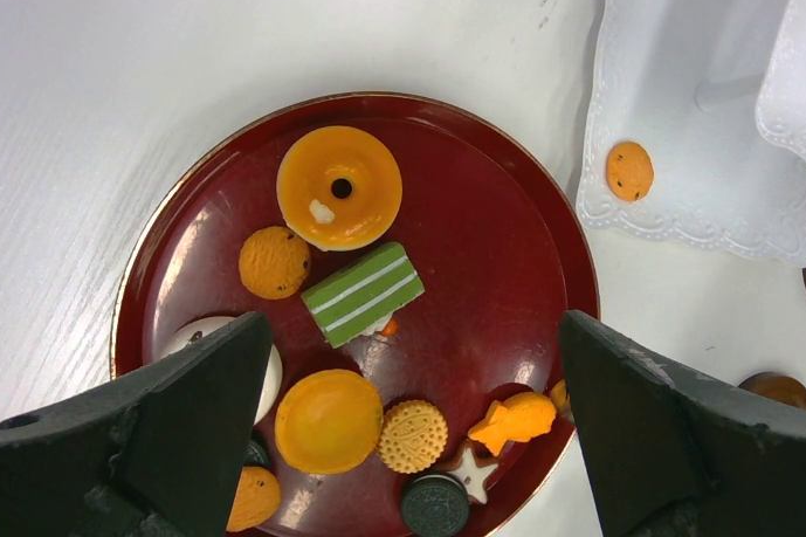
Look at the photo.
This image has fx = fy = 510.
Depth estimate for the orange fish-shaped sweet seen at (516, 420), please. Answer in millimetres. About 346 millimetres
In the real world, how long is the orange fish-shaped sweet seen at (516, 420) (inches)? About 2.4 inches
